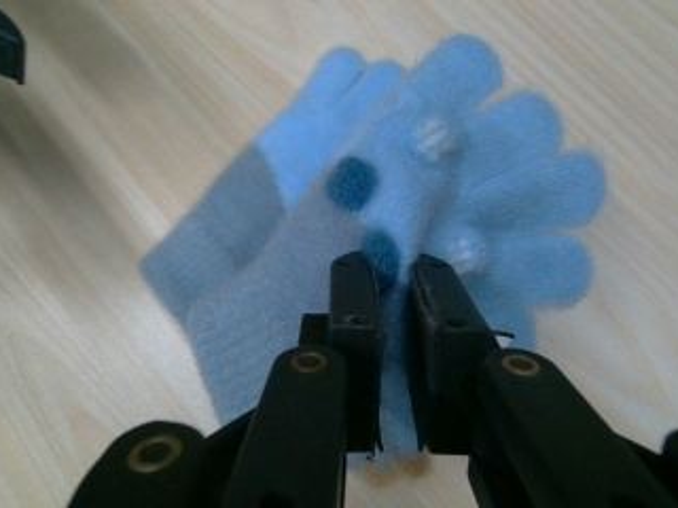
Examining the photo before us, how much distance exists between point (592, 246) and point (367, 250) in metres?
0.121

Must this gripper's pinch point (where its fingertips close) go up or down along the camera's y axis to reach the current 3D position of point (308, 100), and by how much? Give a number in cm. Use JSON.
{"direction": "up", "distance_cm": 6.8}

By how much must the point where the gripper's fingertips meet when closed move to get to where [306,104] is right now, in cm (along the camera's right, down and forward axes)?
(-2.2, -6.6, 7.2)

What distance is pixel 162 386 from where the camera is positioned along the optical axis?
7.09 inches

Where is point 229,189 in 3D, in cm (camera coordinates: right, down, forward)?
(-4.2, -2.5, 17.7)

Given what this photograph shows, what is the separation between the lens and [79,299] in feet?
0.619

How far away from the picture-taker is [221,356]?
0.094 m

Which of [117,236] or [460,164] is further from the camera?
[117,236]

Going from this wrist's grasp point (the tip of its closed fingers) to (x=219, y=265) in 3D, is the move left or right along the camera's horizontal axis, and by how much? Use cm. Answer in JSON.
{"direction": "left", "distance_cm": 5.3}

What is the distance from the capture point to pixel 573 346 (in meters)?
0.168

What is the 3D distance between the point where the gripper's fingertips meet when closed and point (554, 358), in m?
0.095

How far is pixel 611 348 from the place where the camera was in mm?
167

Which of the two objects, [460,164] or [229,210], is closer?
[460,164]

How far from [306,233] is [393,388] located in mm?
35

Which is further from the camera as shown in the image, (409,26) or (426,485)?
(409,26)

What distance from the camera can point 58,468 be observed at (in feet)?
0.586

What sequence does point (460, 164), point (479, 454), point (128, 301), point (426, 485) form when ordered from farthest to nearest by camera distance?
1. point (128, 301)
2. point (426, 485)
3. point (460, 164)
4. point (479, 454)

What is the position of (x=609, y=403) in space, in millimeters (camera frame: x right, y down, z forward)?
(97, 54, 164)

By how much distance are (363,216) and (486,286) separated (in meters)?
0.034

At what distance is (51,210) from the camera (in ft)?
0.644

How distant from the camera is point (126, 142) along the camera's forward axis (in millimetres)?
198

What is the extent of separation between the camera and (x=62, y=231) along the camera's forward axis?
19.4 cm

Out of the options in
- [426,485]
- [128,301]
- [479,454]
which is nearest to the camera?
[479,454]

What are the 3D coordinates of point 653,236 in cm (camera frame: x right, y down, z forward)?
(11.9, -0.7, 17.2)

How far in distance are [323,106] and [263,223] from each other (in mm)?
53

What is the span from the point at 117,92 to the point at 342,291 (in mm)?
175

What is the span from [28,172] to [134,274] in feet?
0.226
